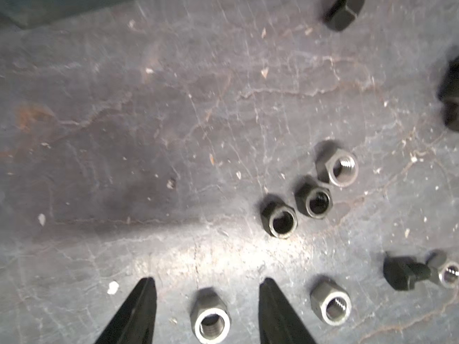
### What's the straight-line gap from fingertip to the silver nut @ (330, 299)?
Approx. 11.9 centimetres

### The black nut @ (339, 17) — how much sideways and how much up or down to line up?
Right 8.8 centimetres; up 9.6 centimetres

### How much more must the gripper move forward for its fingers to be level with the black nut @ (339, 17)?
Approx. 11.0 centimetres

